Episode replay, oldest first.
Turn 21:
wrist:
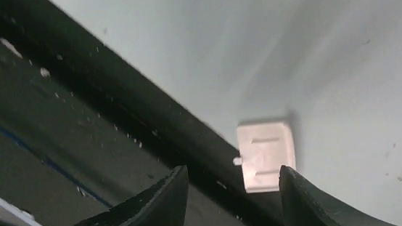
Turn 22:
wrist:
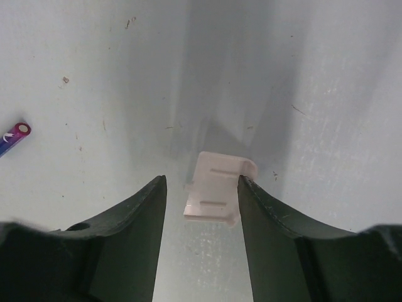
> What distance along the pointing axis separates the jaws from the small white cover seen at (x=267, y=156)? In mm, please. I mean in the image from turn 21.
31 mm
